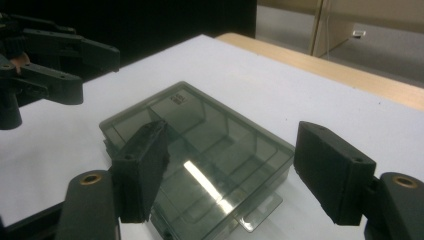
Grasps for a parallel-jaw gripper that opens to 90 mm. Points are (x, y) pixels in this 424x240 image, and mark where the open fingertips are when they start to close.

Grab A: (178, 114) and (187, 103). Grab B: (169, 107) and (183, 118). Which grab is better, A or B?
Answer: B

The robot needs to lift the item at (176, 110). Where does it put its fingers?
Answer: [[174, 104], [192, 114]]

